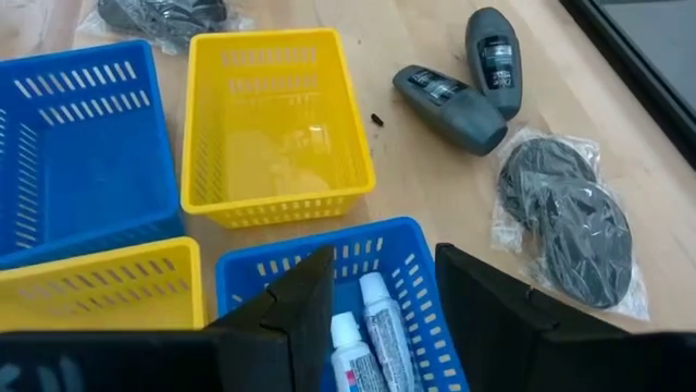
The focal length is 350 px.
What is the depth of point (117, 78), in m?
0.266
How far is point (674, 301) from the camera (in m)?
0.252
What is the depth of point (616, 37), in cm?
37.1
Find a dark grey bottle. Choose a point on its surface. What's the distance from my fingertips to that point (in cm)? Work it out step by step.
Where the fingertips would meet: pixel (384, 259), depth ≈ 10.9 cm
Dark grey bottle: pixel (448, 103), depth ≈ 27.7 cm
Forward = object depth - fingertip depth = 27.7 - 10.9 = 16.8 cm
Right of the fingertips ≈ 6.6 cm
Down from the fingertips ≈ -9.3 cm
Total distance = √(forward² + right² + down²) = √(16.8² + 6.6² + (-9.3)²) = 20.3 cm
